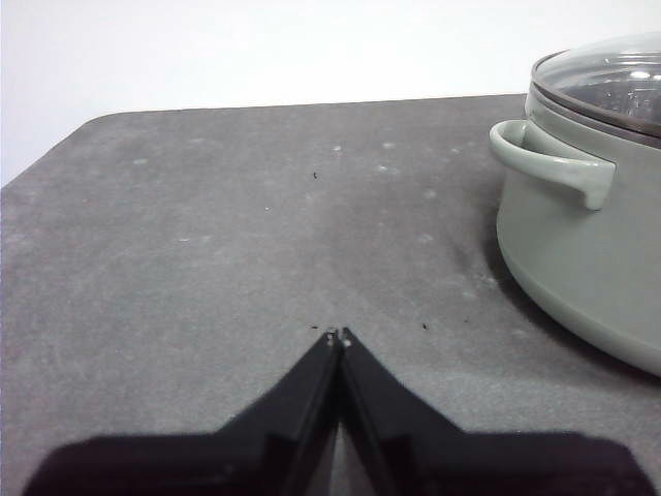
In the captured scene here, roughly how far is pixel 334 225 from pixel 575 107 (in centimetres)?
23.0

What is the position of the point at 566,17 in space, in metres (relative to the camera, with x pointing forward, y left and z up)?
(0.714, -0.346, 0.352)

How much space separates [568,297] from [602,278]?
0.085 ft

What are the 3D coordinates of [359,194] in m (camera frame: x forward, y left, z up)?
(0.479, -0.022, 0.055)

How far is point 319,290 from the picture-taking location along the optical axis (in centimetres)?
34.4

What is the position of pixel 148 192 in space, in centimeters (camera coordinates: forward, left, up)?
(49.5, 20.0, 5.9)

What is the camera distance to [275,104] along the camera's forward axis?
0.759m

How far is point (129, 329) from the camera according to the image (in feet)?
1.035

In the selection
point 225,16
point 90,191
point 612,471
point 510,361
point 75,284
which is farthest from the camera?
point 225,16

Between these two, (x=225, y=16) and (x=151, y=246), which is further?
(x=225, y=16)

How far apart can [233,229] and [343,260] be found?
0.112 m

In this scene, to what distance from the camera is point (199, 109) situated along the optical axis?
75.0 centimetres

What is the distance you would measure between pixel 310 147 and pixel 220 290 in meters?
0.302

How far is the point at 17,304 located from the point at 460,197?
0.385 metres

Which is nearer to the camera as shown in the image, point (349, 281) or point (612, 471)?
point (612, 471)

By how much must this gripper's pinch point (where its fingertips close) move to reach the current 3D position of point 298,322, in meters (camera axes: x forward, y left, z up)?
(0.183, 0.026, -0.023)

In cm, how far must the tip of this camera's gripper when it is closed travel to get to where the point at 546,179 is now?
15.4

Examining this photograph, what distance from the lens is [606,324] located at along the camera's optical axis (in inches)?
9.81

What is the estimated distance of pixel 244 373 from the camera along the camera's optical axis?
11.01 inches

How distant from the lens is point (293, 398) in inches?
3.56

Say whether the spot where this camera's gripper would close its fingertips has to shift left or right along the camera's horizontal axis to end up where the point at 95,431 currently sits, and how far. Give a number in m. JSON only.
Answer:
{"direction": "left", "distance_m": 0.128}

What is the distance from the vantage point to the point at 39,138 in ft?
2.458

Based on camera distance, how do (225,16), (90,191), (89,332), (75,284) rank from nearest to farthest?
(89,332) < (75,284) < (90,191) < (225,16)

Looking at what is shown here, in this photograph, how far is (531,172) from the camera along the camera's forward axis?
0.766 ft

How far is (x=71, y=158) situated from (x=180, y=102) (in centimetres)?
21.1

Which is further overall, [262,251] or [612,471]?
[262,251]

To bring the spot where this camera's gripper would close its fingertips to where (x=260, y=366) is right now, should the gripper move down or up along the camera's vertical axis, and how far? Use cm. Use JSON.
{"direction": "down", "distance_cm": 4.4}
